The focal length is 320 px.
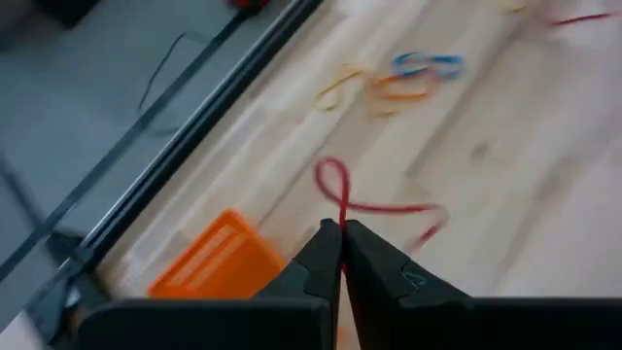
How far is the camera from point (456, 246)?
290mm

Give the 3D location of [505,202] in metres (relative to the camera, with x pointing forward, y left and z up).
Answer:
(0.292, -0.179, -0.023)

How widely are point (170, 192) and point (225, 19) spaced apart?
5.180ft

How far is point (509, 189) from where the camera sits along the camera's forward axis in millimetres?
295

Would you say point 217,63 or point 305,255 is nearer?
point 305,255

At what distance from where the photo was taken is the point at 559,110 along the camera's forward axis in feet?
1.012

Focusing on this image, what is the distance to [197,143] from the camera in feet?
1.300

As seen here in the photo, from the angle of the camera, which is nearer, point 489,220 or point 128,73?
point 489,220

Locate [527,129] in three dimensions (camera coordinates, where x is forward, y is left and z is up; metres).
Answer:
(0.310, -0.212, 0.048)

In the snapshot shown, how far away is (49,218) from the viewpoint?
4.919ft

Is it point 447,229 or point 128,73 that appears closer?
point 447,229

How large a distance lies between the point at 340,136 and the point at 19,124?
7.373 ft

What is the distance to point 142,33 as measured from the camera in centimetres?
180.8

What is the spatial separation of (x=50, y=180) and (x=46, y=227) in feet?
0.836

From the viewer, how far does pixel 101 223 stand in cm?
37.1

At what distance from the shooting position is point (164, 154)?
386mm

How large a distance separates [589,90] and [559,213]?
0.132 metres

